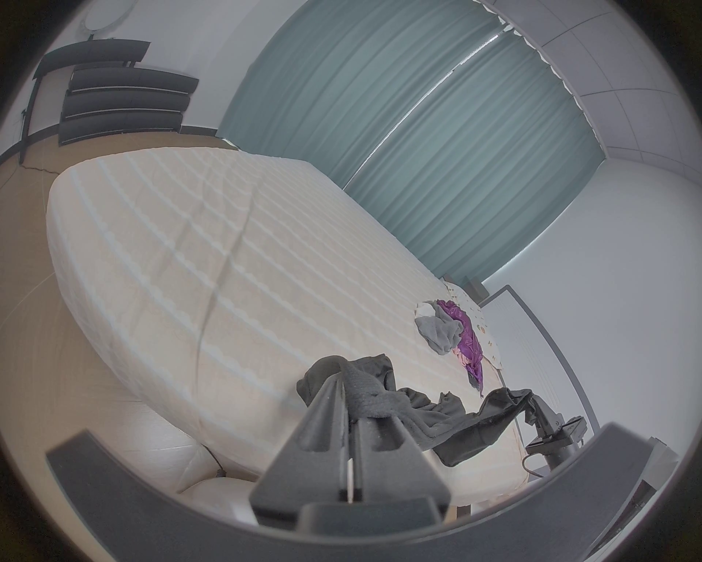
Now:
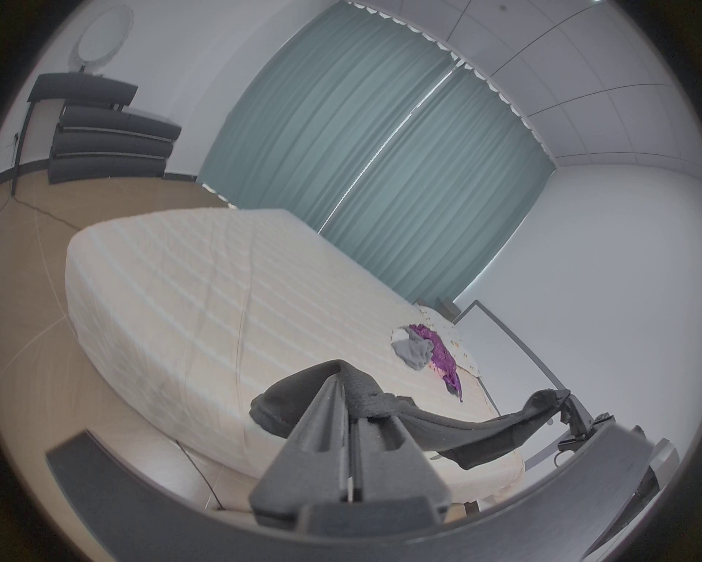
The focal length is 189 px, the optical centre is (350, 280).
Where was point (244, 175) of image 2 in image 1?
[265, 127]
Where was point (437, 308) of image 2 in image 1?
[464, 287]
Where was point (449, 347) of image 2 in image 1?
[476, 332]
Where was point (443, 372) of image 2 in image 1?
[467, 360]
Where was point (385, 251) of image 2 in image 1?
[415, 217]
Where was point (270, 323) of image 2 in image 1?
[262, 275]
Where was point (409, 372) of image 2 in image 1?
[431, 356]
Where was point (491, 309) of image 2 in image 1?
[523, 297]
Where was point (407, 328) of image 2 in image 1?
[434, 304]
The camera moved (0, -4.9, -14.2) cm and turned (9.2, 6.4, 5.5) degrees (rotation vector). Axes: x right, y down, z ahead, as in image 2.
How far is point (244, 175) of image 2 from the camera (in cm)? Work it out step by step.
Same point in image 1: (265, 127)
Lens distortion: too large to triangulate
Depth by eye ≈ 166.4 cm
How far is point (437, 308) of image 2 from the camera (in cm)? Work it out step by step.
Same point in image 1: (464, 287)
Lens distortion: too large to triangulate
Depth by eye ≈ 207.8 cm
